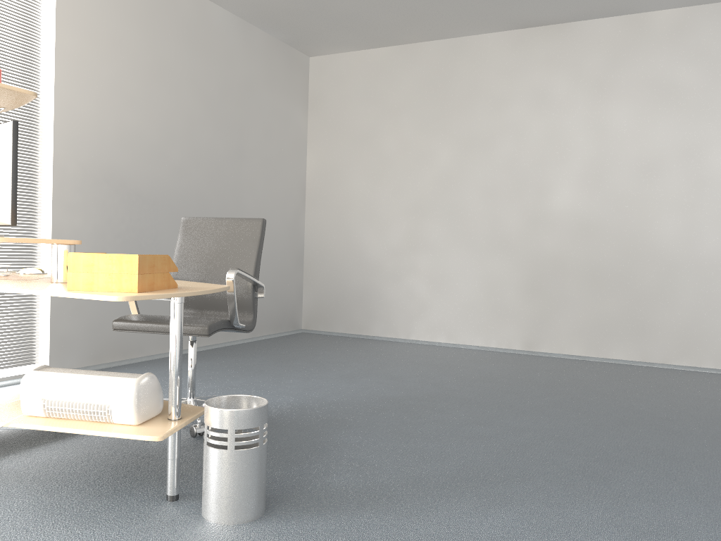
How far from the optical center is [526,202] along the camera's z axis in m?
5.75

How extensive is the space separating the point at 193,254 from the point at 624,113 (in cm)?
396

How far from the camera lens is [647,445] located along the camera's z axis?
298 cm

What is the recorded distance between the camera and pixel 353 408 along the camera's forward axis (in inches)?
139

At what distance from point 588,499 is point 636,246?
3563mm

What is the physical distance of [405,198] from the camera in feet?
20.6

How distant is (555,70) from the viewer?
562cm

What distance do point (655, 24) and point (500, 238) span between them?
86.9 inches

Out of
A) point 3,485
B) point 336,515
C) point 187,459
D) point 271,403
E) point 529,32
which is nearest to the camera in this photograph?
point 336,515

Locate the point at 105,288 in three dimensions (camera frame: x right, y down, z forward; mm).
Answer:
(-773, 55, 1897)

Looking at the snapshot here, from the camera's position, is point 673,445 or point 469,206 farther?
point 469,206

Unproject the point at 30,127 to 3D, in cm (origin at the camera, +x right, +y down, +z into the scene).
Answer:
(-210, -91, 398)

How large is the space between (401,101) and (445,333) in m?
2.37

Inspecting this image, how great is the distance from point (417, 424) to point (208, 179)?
123 inches

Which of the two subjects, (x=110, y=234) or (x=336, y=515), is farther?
(x=110, y=234)

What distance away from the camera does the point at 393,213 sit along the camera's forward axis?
635cm

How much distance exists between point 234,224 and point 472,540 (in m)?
2.07

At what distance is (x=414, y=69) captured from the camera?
6233mm

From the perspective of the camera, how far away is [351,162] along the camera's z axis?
6.56 m

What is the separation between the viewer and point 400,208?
6311mm

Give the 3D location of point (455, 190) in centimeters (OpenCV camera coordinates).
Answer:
(92, -77, 605)

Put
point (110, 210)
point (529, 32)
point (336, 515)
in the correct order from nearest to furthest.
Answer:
point (336, 515), point (110, 210), point (529, 32)

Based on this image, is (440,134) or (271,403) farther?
(440,134)
